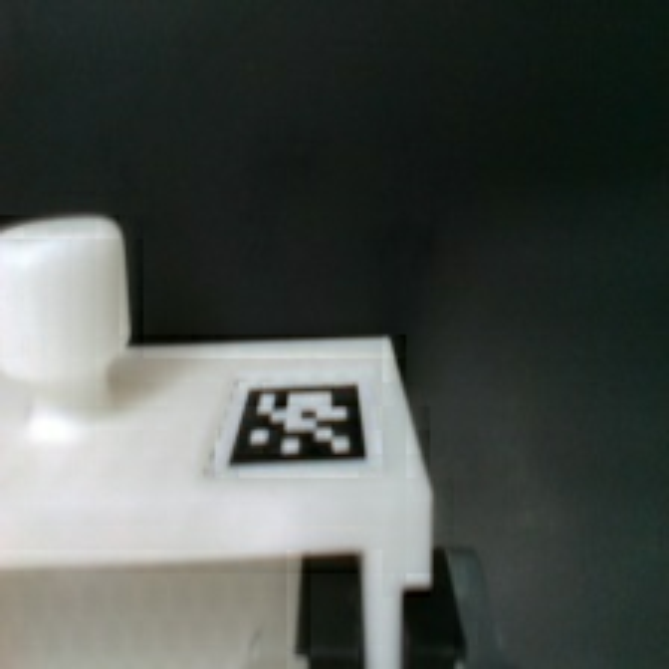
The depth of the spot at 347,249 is 102 millimetres.
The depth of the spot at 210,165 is 99 millimetres.
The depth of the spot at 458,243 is 102 millimetres.
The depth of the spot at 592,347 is 106 millimetres.
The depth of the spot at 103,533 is 55 millimetres.
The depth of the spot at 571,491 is 112 millimetres.
